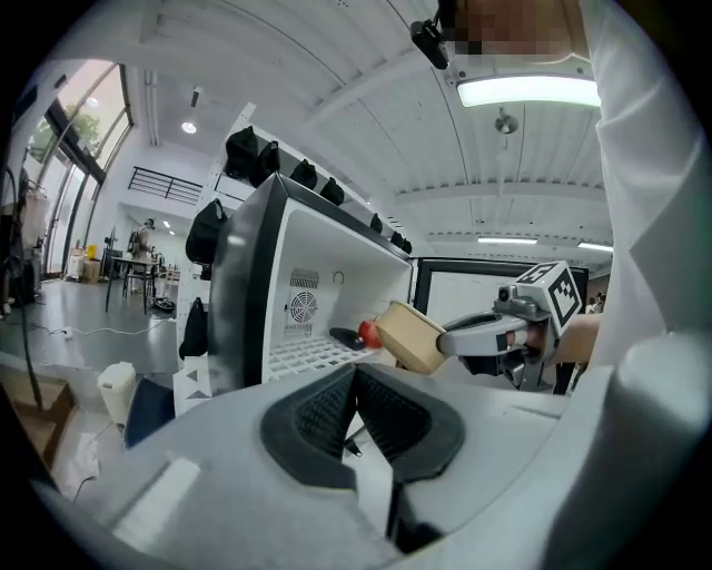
- Which one is farther, camera-wise: the point at x=442, y=144 or the point at x=279, y=351?
= point at x=442, y=144
- Distance between the point at x=434, y=251 and the point at x=238, y=249 please
Use centimeters.
= 565.3
- closer one? the point at x=238, y=249 / the point at x=434, y=251
= point at x=238, y=249
- Do you think the point at x=305, y=161 or the point at x=241, y=228 is closer to the camera?
= point at x=241, y=228
- How far is the point at x=280, y=144 from me, looking through this camera in centimeters?
= 72.5
